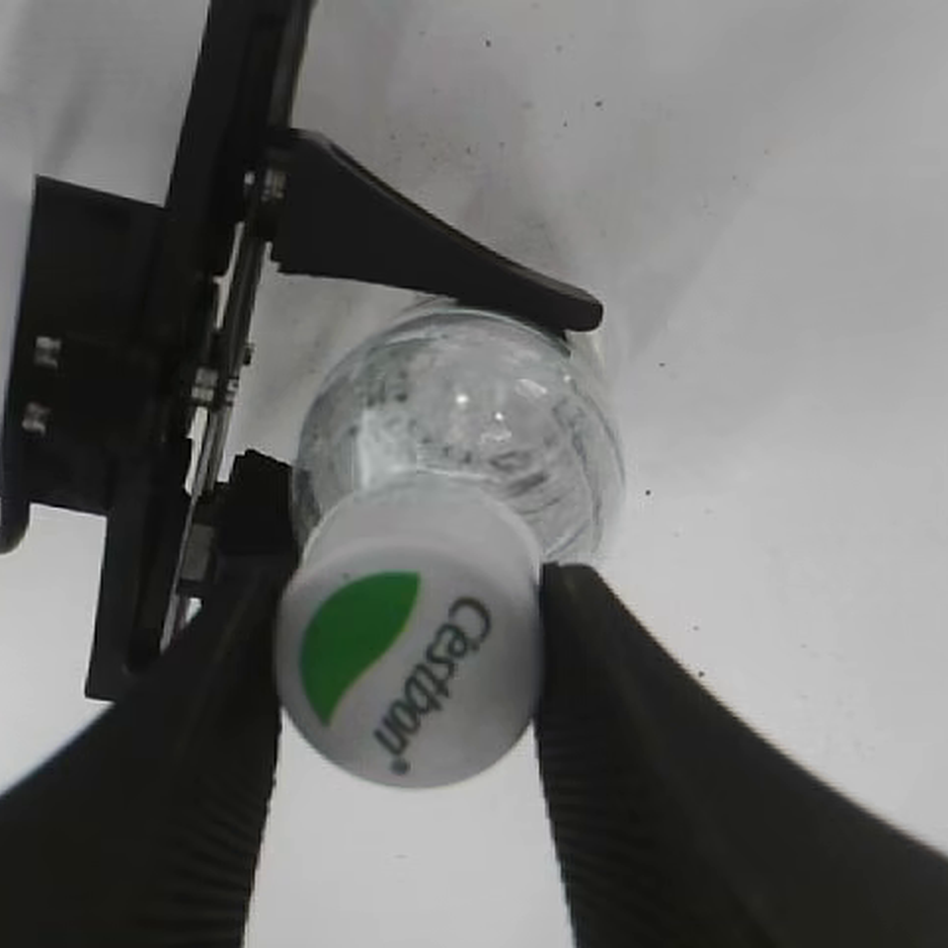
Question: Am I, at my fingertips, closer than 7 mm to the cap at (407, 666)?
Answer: No

